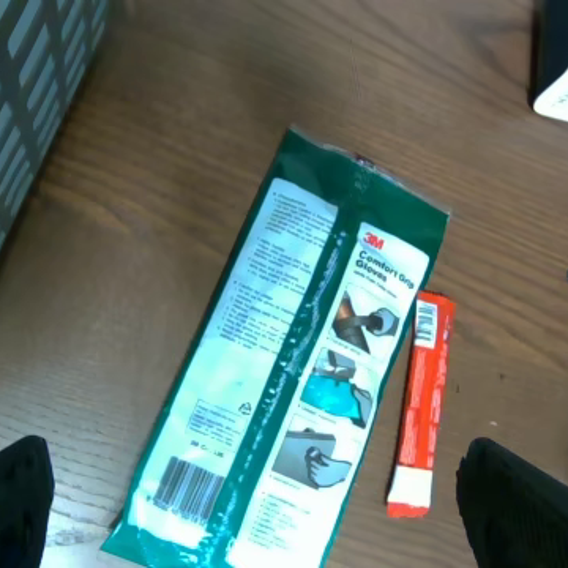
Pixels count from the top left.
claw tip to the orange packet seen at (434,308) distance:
31 cm.
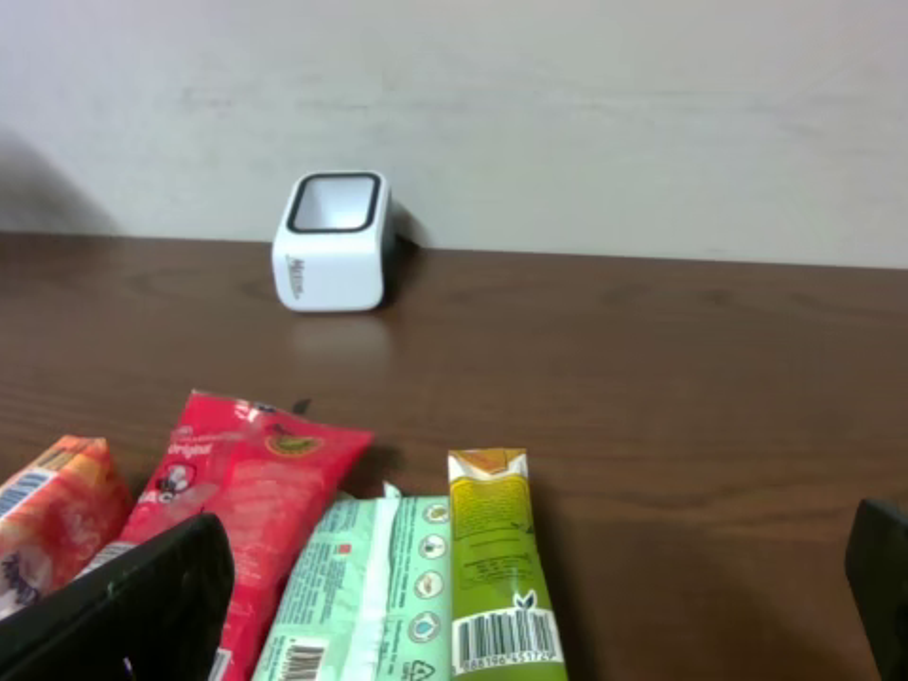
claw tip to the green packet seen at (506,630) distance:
12 cm.
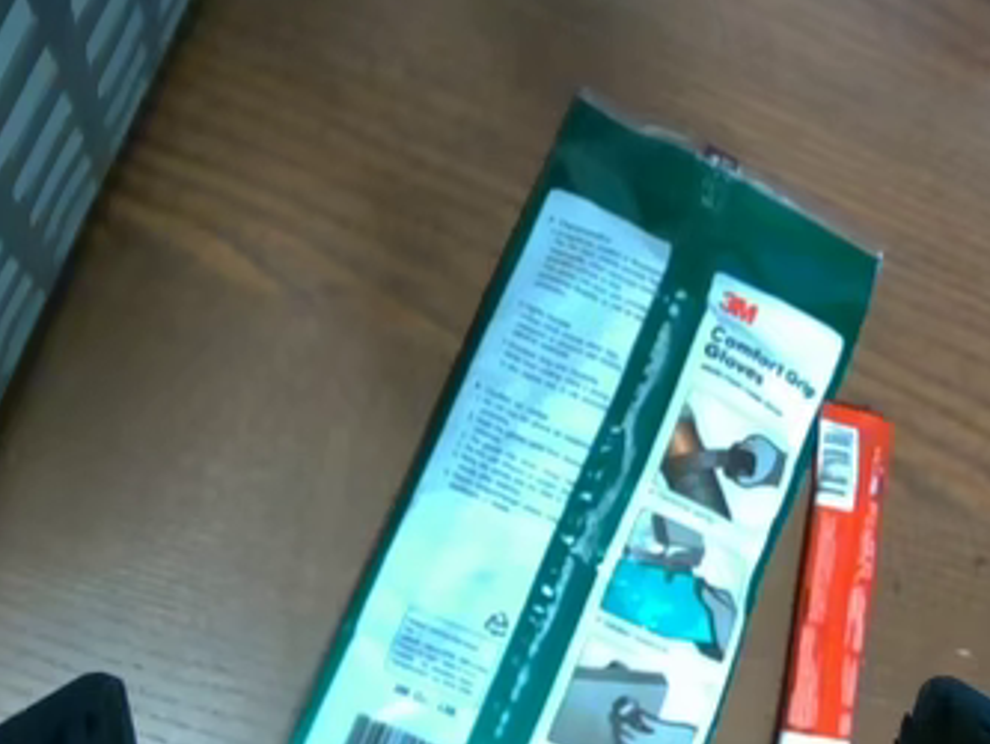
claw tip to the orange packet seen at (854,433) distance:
31 cm.
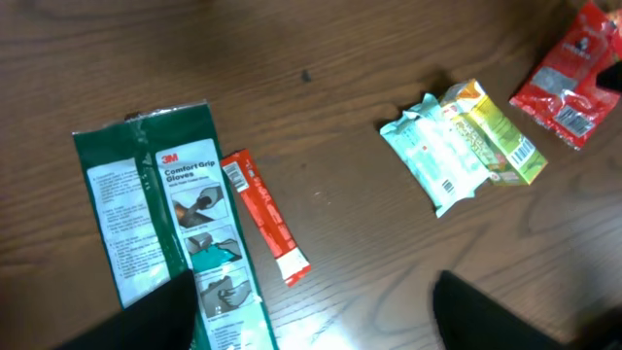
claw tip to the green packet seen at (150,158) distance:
29 cm.
